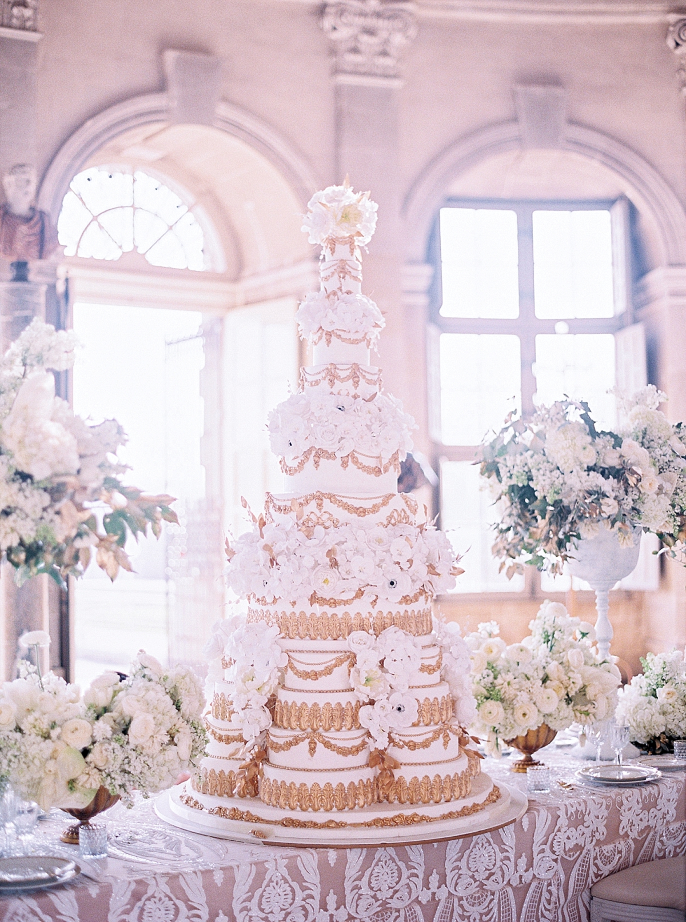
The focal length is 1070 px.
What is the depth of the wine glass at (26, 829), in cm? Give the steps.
Endpoints: (29, 800), (21, 855)
Actual size ≈ 16.6 cm
Size in the image = √((29 − 21)² + (855 − 800)²) = 56 px
Distance = focal length × actual size ÷ size in the image = 1070 × 16.6 ÷ 56 = 317.2 cm
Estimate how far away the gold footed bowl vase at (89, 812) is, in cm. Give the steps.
Endpoints: (107, 788), (60, 839)
Actual size ≈ 22.5 cm
Size in the image = √((107 − 60)² + (839 − 788)²) = 69 px
Distance = focal length × actual size ÷ size in the image = 1070 × 22.5 ÷ 69 = 348.9 cm
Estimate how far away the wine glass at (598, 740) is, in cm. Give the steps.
Endpoints: (601, 721), (596, 764)
Actual size ≈ 17.7 cm
Size in the image = √((601 − 596)² + (764 − 721)²) = 43 px
Distance = focal length × actual size ÷ size in the image = 1070 × 17.7 ÷ 43 = 440.4 cm
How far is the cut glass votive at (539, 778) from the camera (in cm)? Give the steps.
Endpoints: (538, 764), (538, 791)
Actual size ≈ 10.6 cm
Size in the image = 791 − 764 = 27 px
Distance = focal length × actual size ÷ size in the image = 1070 × 10.6 ÷ 27 = 420.1 cm
